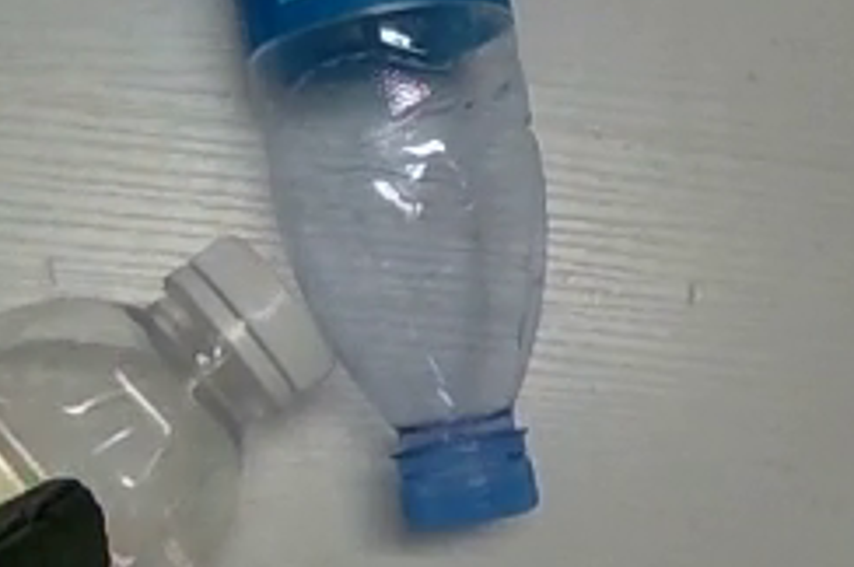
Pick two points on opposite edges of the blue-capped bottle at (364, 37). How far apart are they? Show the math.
True span ≈ 5.9 cm
Opposite edges: (250, 60), (508, 10)
Span in pixels = √((508 − 250)² + (60 − 10)²) = 263 px
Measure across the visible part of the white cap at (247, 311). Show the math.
True span ≈ 3.8 cm
Opposite edges: (198, 260), (317, 383)
Span in pixels = √((317 − 198)² + (383 − 260)²) = 171 px
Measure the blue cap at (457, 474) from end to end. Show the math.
True span ≈ 3.0 cm
Opposite edges: (401, 485), (528, 461)
Span in pixels = √((528 − 401)² + (485 − 461)²) = 129 px
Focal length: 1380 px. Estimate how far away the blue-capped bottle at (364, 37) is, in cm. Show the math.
Depth = focal length × true span / span in pixels = 1380 × 5.9 / 263 = 31.0 cm
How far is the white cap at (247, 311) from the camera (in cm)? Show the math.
Depth = focal length × true span / span in pixels = 1380 × 3.8 / 171 = 30.7 cm
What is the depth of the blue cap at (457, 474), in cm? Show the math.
Depth = focal length × true span / span in pixels = 1380 × 3.0 / 129 = 32.1 cm
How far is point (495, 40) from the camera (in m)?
0.32
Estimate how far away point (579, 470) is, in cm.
36.3
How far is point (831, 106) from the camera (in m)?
0.38
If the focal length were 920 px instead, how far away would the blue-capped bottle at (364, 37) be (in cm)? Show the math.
Depth = focal length × true span / span in pixels = 920 × 5.9 / 263 = 20.6 cm
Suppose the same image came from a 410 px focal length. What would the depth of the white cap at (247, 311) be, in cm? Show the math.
Depth = focal length × true span / span in pixels = 410 × 3.8 / 171 = 9.1 cm
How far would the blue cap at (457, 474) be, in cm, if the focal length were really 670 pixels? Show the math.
Depth = focal length × true span / span in pixels = 670 × 3.0 / 129 = 15.6 cm
